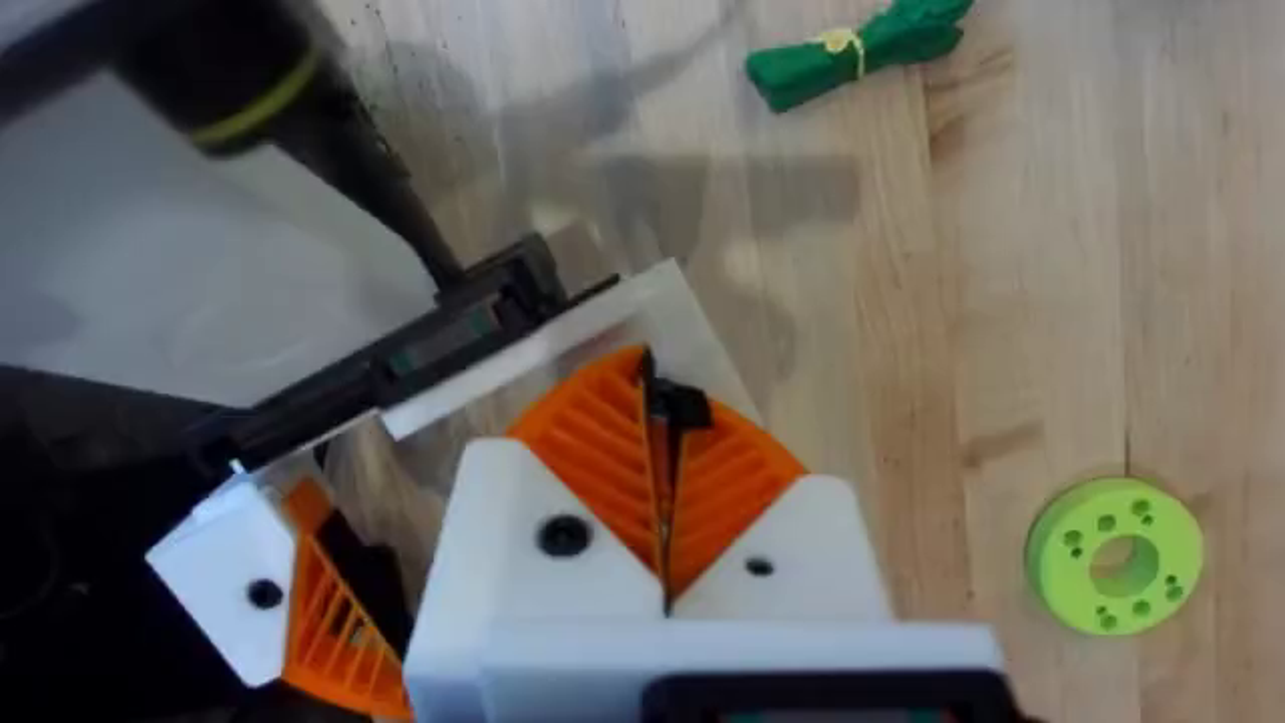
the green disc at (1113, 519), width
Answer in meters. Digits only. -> 0.090
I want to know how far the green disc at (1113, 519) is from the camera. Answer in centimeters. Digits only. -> 39.1
